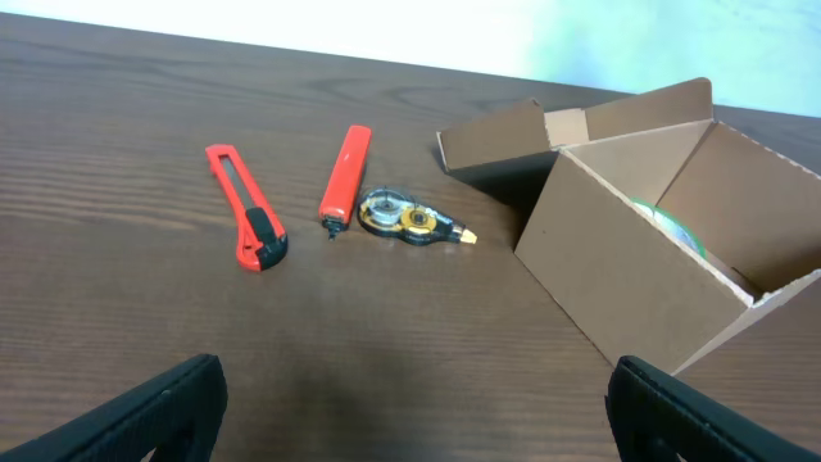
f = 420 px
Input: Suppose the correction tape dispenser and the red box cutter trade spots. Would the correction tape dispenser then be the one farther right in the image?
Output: No.
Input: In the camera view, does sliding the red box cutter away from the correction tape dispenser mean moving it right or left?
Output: Left.
